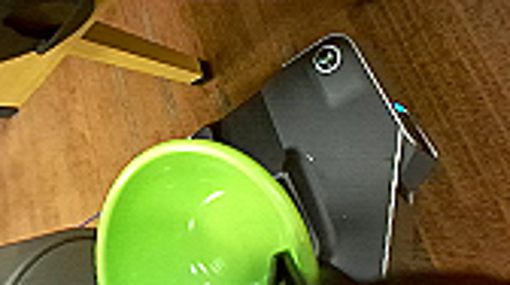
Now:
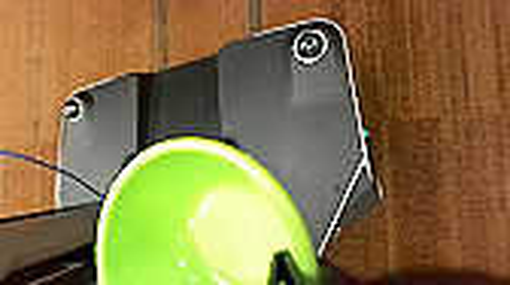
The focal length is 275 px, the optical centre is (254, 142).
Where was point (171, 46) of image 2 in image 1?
hidden
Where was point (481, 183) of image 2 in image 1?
out of view
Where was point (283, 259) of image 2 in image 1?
on the gripper
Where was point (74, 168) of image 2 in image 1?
out of view
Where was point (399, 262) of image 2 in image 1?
out of view
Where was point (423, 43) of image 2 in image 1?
out of view
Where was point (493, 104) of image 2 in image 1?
out of view
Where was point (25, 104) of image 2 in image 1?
hidden
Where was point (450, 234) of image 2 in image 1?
out of view
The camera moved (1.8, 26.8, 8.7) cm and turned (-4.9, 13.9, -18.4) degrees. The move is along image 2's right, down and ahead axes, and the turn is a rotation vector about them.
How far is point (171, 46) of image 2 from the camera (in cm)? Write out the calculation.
Match in image 1: hidden, so can't triangulate
Depth ≈ 86.4 cm
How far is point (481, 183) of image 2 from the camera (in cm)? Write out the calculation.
Match in image 1: out of view, so can't triangulate
Depth ≈ 58.3 cm
